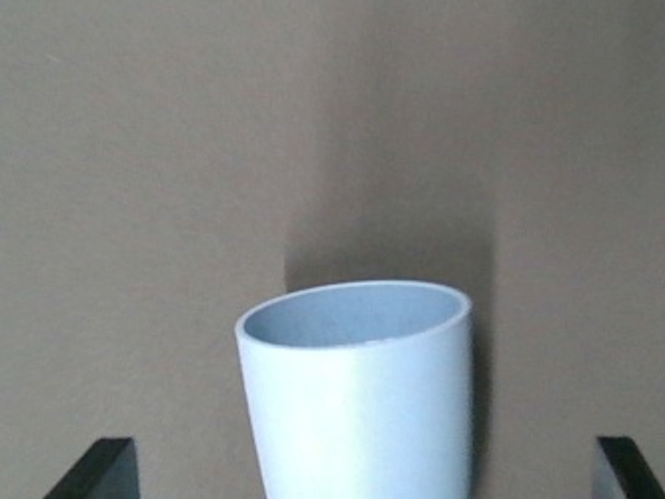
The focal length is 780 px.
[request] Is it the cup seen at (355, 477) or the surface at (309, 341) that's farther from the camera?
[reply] Seen from the camera, of the cup seen at (355, 477) and the surface at (309, 341) the further one is the surface at (309, 341).
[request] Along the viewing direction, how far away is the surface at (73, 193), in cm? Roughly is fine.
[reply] Looking through the camera, the surface at (73, 193) is about 30 cm away.
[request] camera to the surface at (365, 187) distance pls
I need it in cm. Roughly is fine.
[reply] The distance from the camera to the surface at (365, 187) comes out to 30 cm.
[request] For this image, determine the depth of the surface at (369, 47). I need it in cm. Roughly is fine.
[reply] In camera coordinates, the surface at (369, 47) has a depth of 29 cm.
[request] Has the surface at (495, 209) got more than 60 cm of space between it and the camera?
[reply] no
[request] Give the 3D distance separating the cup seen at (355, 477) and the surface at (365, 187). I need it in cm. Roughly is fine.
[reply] A string stretched from the cup seen at (355, 477) to the surface at (365, 187) would measure 11 cm.
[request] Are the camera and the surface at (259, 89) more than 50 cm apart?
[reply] no
